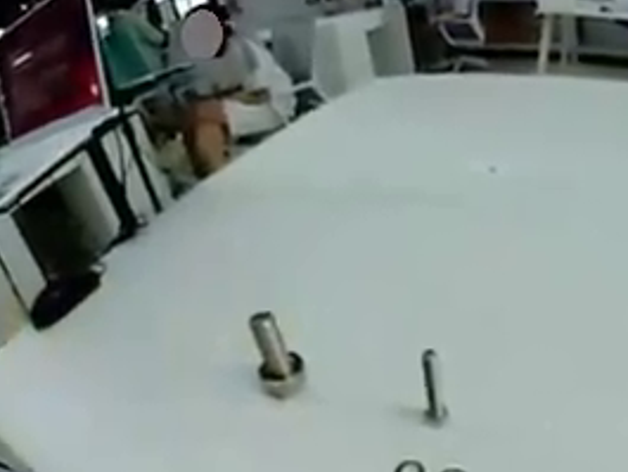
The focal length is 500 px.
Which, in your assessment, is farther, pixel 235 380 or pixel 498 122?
pixel 498 122

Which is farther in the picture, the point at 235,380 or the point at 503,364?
the point at 235,380

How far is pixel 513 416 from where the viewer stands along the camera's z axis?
0.301 meters

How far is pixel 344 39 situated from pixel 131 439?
3.637m

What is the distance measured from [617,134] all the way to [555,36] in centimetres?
459.1

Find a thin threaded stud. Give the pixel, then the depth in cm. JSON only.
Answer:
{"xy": [430, 385], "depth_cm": 30.0}

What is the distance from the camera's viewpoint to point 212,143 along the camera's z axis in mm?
2533

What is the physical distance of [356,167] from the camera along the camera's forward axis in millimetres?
758

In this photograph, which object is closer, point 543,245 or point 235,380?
point 235,380

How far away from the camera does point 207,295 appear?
21.34 inches

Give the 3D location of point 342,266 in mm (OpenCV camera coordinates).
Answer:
(29, 32, 519)

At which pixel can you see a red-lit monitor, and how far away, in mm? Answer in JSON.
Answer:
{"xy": [48, 55], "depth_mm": 790}

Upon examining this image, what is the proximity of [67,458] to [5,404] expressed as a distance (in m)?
0.167

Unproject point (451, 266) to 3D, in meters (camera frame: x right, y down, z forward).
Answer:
(0.132, 0.027, 0.471)

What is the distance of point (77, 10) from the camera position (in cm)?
71.9

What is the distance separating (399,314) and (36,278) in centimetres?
208.8

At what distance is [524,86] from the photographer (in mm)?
1015

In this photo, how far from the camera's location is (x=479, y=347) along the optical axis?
1.203ft

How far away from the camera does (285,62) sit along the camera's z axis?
2769mm
